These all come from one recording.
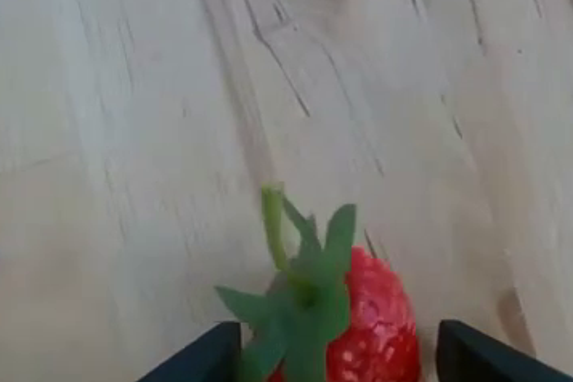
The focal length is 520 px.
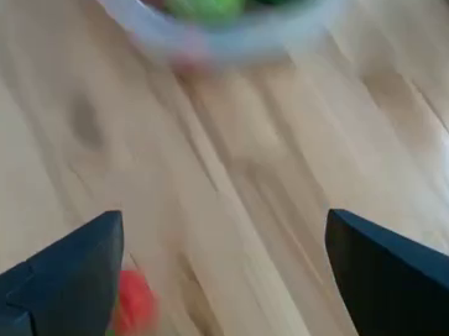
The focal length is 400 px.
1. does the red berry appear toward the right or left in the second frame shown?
Left.
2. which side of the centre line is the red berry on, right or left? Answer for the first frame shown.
Right.
